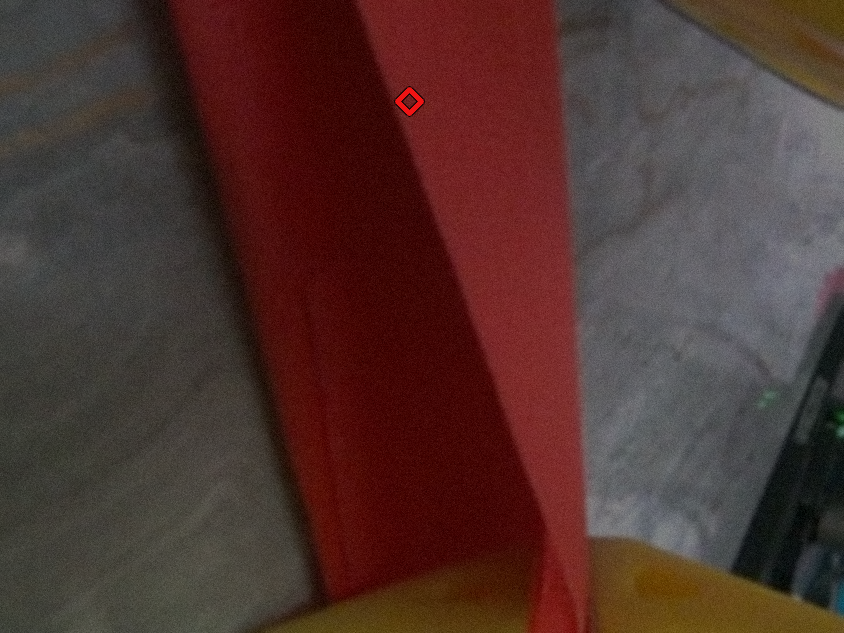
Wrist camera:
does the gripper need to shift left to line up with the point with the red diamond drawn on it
Yes
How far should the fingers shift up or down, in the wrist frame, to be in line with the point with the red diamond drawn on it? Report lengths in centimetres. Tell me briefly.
Roughly 5.2 cm up.
